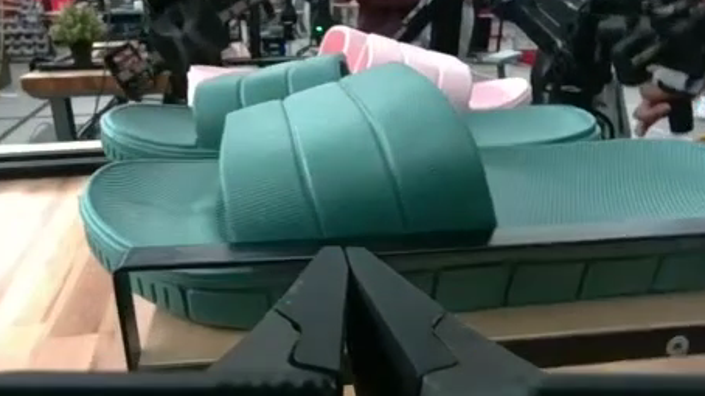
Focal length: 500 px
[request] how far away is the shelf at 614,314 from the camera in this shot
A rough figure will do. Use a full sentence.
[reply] The shelf at 614,314 appears at a camera distance of 19 cm.
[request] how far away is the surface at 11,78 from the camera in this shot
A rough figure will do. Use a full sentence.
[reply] The surface at 11,78 appears at a camera distance of 451 cm.
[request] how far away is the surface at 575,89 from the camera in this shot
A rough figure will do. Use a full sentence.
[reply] The surface at 575,89 appears at a camera distance of 82 cm.
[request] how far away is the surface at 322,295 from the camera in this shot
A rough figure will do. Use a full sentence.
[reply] The surface at 322,295 appears at a camera distance of 8 cm.
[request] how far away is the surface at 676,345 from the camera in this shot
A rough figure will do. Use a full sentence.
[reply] The surface at 676,345 appears at a camera distance of 19 cm.
